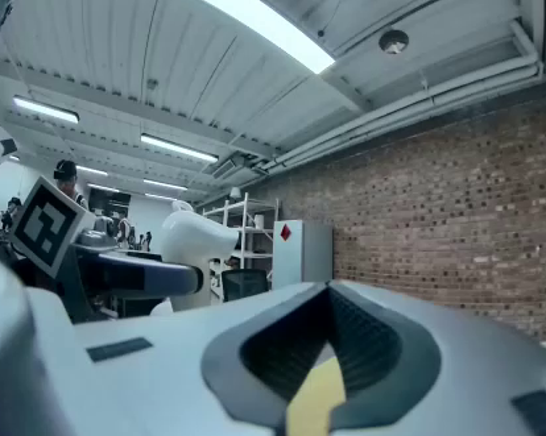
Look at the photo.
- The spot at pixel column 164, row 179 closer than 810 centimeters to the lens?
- Yes
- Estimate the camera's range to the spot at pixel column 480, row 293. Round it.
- About 103 centimeters
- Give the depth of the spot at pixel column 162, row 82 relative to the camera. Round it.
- About 187 centimeters
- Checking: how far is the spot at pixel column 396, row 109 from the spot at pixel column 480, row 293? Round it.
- About 178 centimeters
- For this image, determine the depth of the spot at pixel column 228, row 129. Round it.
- About 282 centimeters
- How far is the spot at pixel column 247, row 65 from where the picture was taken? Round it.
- About 156 centimeters
